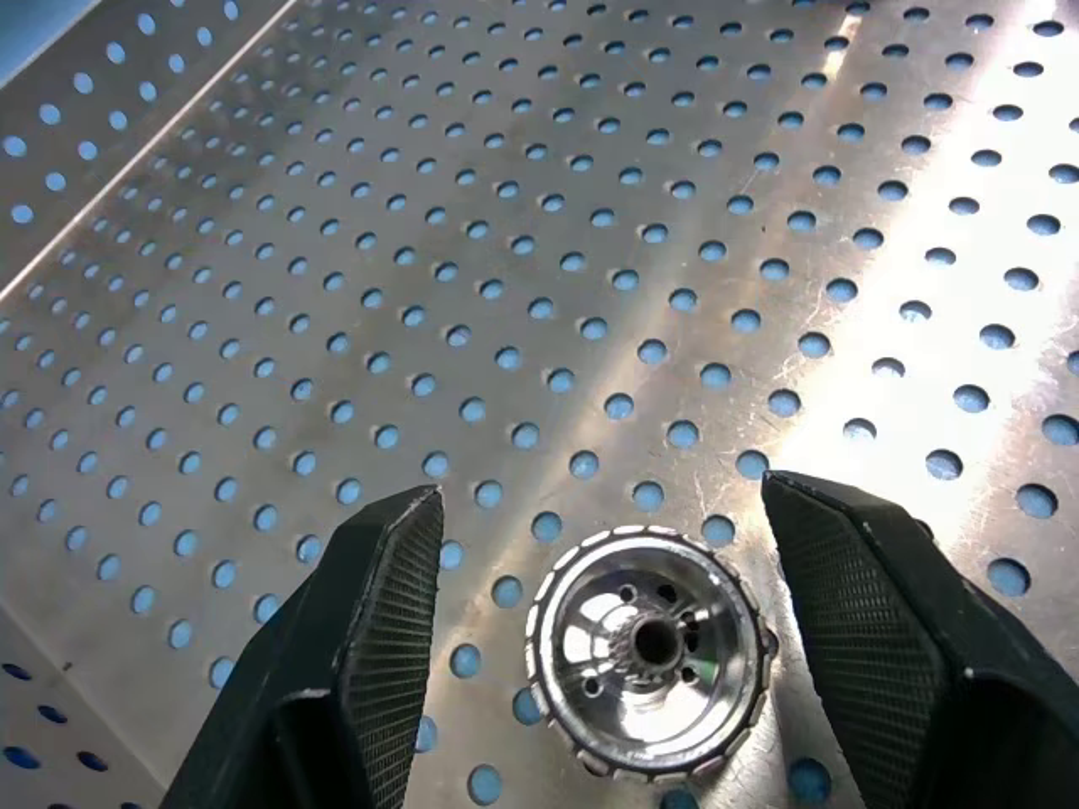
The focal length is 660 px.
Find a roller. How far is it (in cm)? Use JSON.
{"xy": [649, 649], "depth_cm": 11.0}
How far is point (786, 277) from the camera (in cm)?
14.8
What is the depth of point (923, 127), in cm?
15.6
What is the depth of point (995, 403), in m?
0.125
